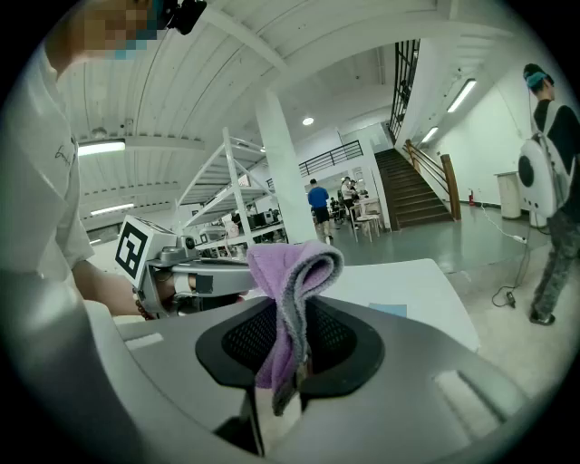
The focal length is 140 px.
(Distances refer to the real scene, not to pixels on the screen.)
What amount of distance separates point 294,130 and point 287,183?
6.183m

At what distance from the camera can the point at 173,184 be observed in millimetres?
3015

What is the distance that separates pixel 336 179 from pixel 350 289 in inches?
260.33

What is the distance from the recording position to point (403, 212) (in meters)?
2.465

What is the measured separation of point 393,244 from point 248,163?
7.779ft

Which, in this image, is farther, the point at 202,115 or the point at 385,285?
the point at 202,115

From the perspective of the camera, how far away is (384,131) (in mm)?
5179

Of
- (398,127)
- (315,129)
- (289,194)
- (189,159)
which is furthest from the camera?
(315,129)

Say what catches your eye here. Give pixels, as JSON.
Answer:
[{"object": "cloth", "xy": [289, 298]}, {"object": "notebook", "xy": [387, 311]}]

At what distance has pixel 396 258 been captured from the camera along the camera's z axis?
4.688 ft

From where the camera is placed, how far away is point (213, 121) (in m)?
1.652

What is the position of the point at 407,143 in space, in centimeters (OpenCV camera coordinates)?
(358.3, -263.6, 305.2)

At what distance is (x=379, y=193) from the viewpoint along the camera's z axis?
8.538 feet

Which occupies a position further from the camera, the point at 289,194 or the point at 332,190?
the point at 332,190

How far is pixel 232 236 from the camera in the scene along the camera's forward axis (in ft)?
4.222

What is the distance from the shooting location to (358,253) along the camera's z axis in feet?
6.589

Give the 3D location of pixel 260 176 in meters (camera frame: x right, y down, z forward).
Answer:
(-1.419, -2.403, 5.946)

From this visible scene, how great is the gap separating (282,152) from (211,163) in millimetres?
723
